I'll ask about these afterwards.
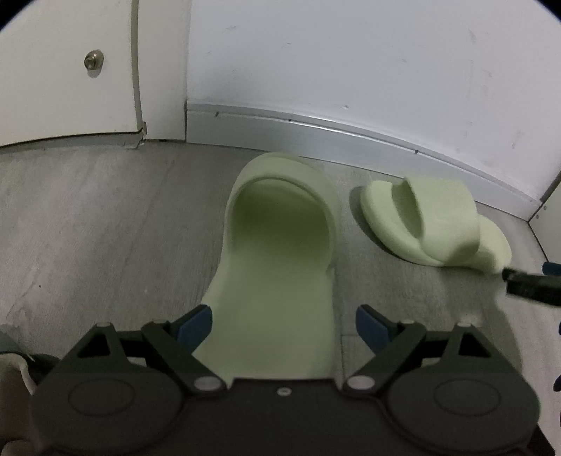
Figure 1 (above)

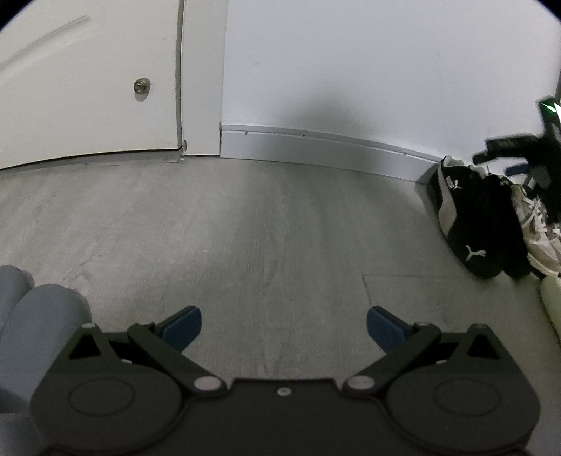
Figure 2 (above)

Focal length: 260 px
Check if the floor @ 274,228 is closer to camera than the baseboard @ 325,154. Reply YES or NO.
YES
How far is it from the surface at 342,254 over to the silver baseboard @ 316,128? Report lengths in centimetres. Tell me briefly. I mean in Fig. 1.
Best guess: 18.0 cm.
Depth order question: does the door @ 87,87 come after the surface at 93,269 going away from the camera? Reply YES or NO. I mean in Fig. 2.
YES
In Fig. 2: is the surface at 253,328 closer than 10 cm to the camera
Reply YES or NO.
NO
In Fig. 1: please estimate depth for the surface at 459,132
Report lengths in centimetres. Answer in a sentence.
It's about 31.1 cm away.
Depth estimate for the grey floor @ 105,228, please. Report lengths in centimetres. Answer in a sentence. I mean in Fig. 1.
I'd say 23.6 cm.
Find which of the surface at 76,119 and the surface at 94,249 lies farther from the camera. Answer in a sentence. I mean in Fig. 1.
The more distant is the surface at 76,119.
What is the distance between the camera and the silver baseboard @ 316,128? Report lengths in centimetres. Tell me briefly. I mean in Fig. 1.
Roughly 32.6 cm.
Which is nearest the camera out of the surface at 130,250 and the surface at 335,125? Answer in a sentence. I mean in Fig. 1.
The surface at 130,250 is the nearer one.
